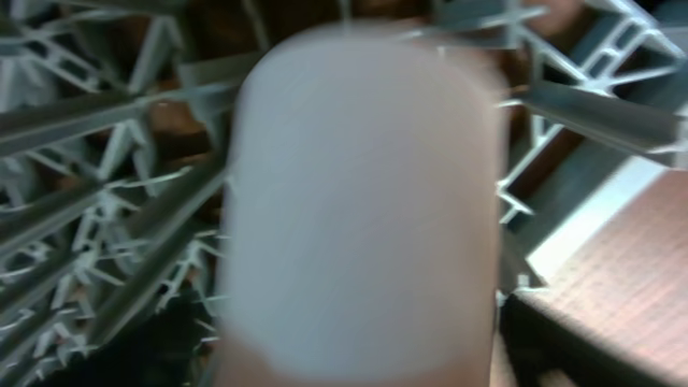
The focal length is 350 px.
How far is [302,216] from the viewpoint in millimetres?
78

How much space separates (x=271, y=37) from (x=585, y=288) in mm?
228

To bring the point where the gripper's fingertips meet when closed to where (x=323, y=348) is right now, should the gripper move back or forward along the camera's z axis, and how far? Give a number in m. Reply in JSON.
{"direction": "back", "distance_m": 0.021}

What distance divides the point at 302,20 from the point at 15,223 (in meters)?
0.15

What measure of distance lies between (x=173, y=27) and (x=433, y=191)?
0.445ft

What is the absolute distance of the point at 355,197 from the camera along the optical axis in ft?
0.25

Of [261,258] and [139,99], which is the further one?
[139,99]

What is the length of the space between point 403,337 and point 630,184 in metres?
0.14

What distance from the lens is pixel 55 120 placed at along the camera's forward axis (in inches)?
4.91

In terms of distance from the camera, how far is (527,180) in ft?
0.58

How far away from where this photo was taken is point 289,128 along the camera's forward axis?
0.270 ft

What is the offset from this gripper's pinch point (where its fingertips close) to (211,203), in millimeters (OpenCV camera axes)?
(-70, -28, 94)

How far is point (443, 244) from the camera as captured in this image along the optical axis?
7.8 centimetres

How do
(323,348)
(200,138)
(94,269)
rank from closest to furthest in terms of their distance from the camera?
(323,348) → (200,138) → (94,269)

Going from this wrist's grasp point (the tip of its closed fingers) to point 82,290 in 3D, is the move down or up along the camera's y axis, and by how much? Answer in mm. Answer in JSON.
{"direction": "down", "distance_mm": 27}

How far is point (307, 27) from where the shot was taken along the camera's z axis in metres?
0.15

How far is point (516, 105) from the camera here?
0.528 ft

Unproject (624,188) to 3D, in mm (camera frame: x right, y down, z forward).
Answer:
(125, -1, 152)

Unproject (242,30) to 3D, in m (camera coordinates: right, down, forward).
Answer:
(-0.044, -0.073, 0.156)

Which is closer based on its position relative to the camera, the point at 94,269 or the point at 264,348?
the point at 264,348

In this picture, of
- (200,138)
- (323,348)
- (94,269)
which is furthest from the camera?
(94,269)

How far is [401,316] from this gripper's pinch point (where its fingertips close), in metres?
0.03

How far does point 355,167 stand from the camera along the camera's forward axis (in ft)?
0.25

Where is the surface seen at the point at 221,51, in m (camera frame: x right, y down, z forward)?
(-0.055, -0.065, 0.161)

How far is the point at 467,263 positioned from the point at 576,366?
2.7 centimetres

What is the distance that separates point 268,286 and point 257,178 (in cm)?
2.5

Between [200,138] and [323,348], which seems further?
[200,138]
